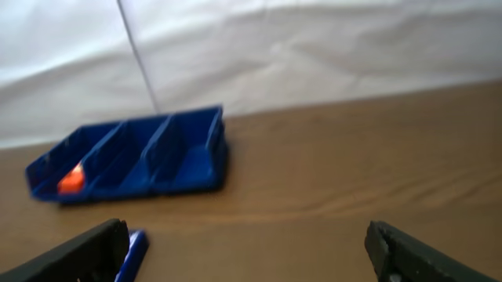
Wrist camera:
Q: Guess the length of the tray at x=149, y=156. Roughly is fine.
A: 31 centimeters
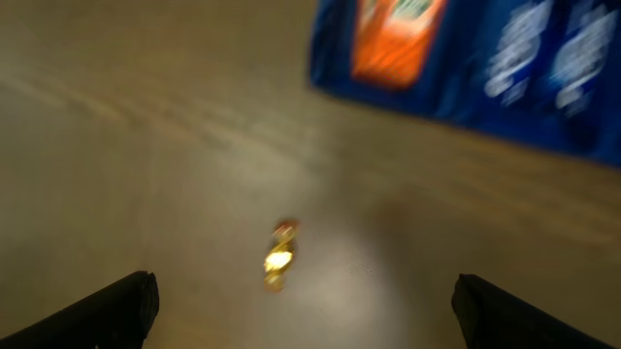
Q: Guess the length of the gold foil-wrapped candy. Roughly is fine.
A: 6 centimeters
